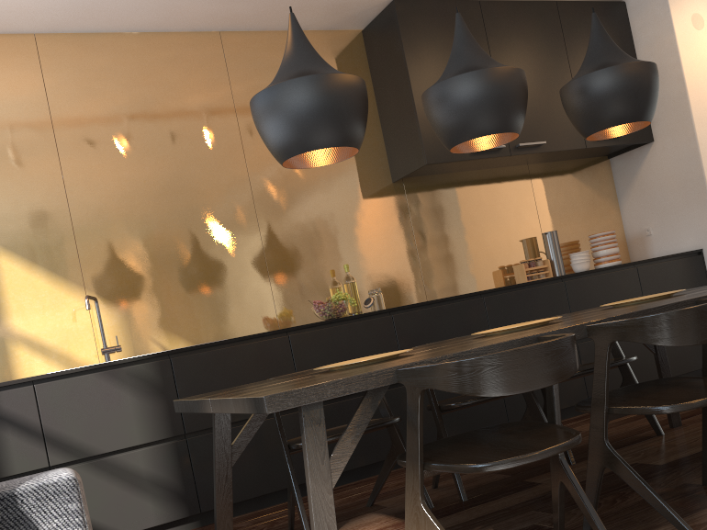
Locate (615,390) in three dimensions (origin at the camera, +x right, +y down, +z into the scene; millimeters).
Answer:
(913, 437, 2774)

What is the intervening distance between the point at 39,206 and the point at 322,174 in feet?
5.64

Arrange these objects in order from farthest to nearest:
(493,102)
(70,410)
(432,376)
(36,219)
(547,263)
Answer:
(547,263) > (36,219) > (70,410) > (493,102) > (432,376)

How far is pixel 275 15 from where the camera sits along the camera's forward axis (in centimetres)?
509

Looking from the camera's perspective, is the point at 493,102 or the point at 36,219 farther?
the point at 36,219

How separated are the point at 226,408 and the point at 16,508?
3.41 ft

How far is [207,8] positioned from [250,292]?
1.66m

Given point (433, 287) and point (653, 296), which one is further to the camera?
point (433, 287)

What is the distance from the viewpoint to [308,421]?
2164 mm

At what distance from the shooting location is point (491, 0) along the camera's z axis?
18.0ft

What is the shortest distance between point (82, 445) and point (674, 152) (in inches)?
173

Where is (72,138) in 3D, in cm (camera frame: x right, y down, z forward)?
(-158, -71, 470)

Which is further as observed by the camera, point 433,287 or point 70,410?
point 433,287

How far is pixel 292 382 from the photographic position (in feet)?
8.19

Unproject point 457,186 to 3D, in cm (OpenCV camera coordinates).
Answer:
(73, -55, 572)

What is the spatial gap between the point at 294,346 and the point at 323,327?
0.68 feet

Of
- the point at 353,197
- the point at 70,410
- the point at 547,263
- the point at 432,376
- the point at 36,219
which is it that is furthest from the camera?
the point at 547,263

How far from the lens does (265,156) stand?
16.9ft

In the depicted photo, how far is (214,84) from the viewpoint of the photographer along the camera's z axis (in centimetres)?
510

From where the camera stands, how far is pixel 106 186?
15.5 ft

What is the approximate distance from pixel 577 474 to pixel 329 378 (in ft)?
5.46

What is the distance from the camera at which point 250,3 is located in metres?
4.86

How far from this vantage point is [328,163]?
301cm
